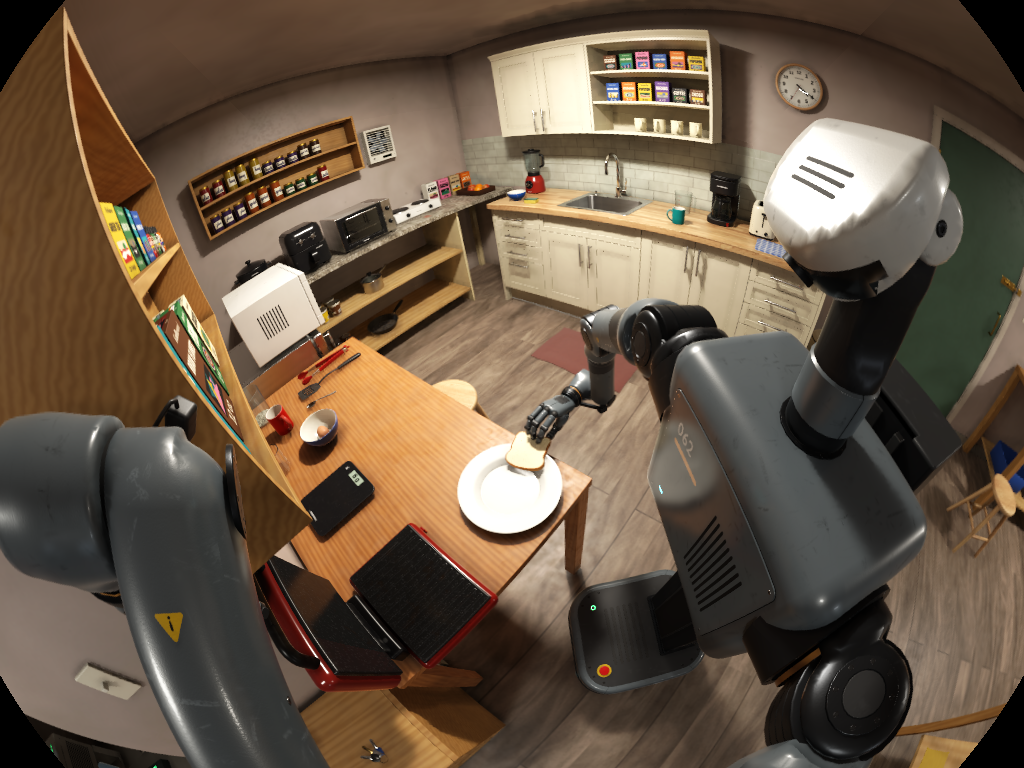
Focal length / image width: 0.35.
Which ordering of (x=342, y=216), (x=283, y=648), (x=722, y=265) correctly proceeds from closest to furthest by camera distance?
(x=283, y=648)
(x=722, y=265)
(x=342, y=216)

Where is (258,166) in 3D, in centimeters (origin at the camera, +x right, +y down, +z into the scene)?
(-173.3, -148.7, 166.6)

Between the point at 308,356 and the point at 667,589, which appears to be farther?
the point at 308,356

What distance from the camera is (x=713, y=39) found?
106.9 cm

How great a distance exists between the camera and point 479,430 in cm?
105.9

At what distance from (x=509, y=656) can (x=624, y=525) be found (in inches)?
30.66

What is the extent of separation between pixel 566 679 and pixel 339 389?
4.790ft

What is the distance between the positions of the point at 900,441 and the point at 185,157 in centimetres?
316.0

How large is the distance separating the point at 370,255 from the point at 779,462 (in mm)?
3211

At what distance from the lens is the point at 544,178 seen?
2713mm

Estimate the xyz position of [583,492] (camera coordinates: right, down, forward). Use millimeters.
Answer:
(184, 279, 871)

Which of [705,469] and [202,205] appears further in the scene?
[202,205]

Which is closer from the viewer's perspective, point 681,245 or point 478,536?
point 478,536

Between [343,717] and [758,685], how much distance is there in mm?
1480

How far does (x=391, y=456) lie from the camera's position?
1023 millimetres

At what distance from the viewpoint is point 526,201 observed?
237.6 cm

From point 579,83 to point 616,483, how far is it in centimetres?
243.4

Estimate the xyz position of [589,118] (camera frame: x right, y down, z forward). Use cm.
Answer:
(50.5, -173.2, 182.8)

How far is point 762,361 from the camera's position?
27.3 cm

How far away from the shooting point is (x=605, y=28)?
4.923 ft

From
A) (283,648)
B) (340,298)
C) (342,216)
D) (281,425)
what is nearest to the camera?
(283,648)

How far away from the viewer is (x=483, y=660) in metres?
1.122

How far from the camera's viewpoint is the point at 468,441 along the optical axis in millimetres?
1033
